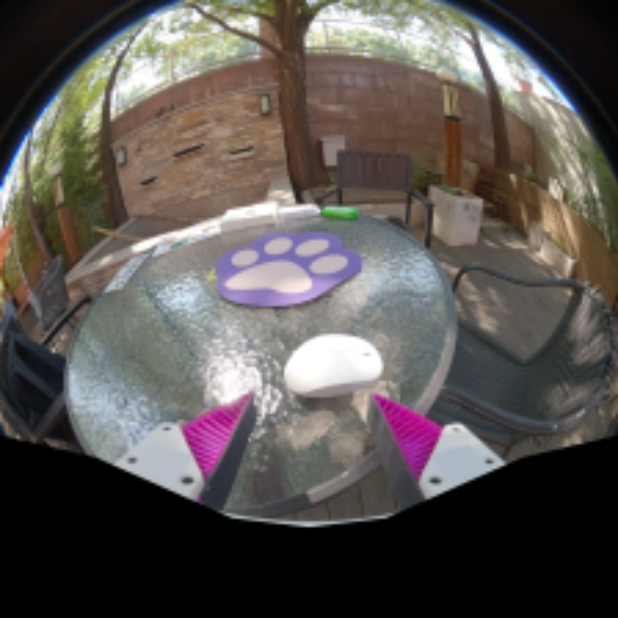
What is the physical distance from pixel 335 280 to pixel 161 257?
1.547 ft

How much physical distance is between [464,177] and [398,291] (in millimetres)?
4172

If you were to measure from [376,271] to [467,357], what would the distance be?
519mm

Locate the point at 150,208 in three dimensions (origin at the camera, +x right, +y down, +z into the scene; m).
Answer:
(-2.411, -1.516, 2.827)

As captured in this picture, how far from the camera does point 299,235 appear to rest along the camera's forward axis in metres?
0.520

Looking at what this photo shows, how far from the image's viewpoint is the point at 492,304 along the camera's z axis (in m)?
1.342

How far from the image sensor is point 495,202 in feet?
9.165

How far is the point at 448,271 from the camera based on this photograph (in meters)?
1.677

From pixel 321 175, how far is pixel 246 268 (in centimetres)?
322.6

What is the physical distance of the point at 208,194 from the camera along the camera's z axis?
2.888m

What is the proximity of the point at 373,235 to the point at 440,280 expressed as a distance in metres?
0.197

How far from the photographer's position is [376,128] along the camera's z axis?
2708 millimetres

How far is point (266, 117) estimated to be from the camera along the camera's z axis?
2337 millimetres

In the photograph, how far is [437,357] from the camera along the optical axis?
24.5 cm

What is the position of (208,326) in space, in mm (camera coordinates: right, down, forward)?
(-143, 26, 321)

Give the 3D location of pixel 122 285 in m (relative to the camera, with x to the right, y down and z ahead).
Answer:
(-0.464, -0.056, 0.463)

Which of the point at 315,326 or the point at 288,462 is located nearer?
the point at 288,462

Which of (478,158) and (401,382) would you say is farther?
(478,158)

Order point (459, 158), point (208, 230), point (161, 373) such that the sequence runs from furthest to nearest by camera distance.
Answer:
point (459, 158), point (208, 230), point (161, 373)

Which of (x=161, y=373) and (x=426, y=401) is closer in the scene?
(x=426, y=401)

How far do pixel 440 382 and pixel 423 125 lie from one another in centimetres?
418.5

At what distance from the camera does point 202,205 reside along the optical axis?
2961mm

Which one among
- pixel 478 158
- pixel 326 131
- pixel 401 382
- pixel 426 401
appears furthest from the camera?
pixel 478 158
